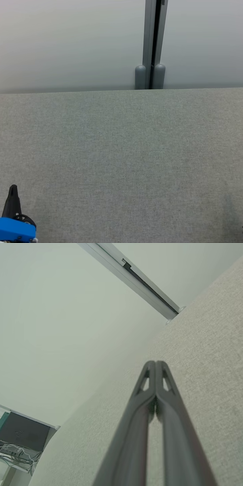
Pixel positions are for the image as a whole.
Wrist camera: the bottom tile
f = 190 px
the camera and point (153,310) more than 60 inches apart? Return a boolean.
false
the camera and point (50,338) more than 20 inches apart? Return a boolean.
true
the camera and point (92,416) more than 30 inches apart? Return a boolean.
false
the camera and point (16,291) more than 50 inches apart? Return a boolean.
false
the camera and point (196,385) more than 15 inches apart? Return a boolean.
false
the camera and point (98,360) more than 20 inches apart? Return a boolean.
true
